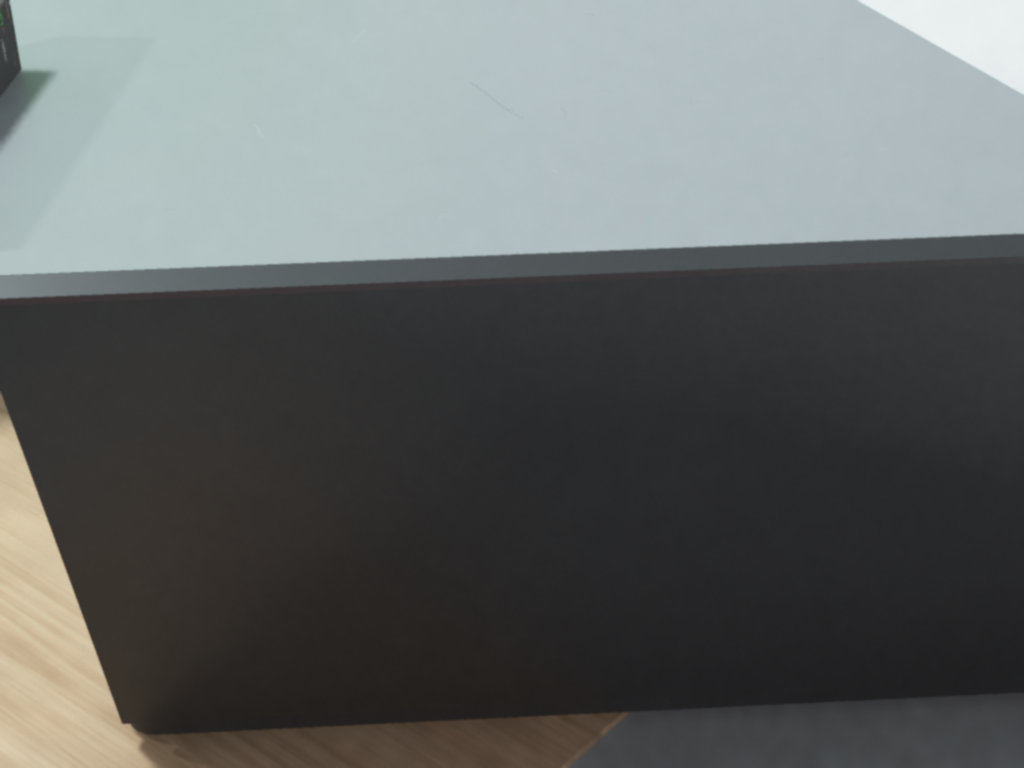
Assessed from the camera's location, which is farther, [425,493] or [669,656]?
[669,656]

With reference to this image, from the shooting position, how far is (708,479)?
1.473 feet

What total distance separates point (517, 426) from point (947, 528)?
0.392 feet

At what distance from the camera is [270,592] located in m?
0.480

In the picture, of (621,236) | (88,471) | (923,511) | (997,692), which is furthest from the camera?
(621,236)

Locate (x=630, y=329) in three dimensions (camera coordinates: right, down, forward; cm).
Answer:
(2.5, -1.2, 40.1)

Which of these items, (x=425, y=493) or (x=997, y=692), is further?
(x=997, y=692)

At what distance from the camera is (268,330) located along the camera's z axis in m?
0.395

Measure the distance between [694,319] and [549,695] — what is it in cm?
17.1

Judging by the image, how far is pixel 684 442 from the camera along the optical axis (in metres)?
0.436

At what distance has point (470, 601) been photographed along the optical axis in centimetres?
48.9

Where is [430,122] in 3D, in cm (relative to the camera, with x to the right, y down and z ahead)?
(-3.8, -12.2, 88.3)

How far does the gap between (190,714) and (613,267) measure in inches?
8.47

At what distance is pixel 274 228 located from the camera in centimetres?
79.9

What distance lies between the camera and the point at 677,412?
1.398ft

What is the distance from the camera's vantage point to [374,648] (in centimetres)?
50.6

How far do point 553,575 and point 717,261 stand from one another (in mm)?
122
